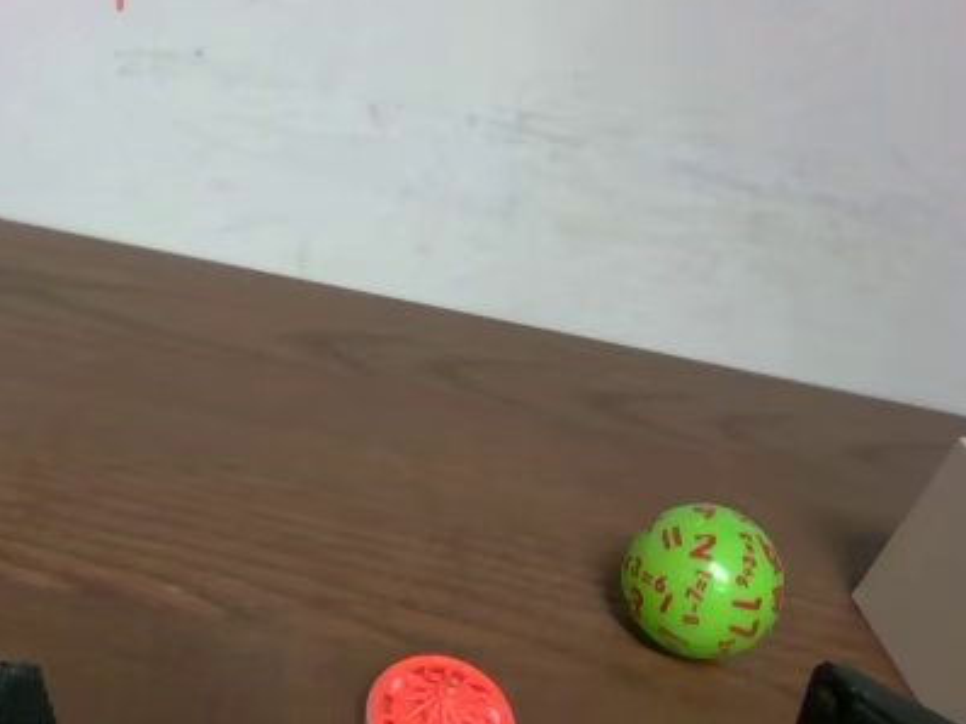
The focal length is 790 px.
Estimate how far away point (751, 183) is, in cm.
54.8
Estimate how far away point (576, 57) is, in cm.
50.4
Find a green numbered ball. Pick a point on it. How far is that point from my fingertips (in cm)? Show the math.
Where the fingertips would meet: pixel (403, 706), depth ≈ 9.5 cm
Green numbered ball: pixel (705, 567), depth ≈ 31.6 cm
Forward = object depth - fingertip depth = 31.6 - 9.5 = 22.1 cm
Right of the fingertips ≈ 11.9 cm
Down from the fingertips ≈ 2.2 cm
Distance = √(forward² + right² + down²) = √(22.1² + 11.9² + 2.2²) = 25.2 cm
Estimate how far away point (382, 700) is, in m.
0.268
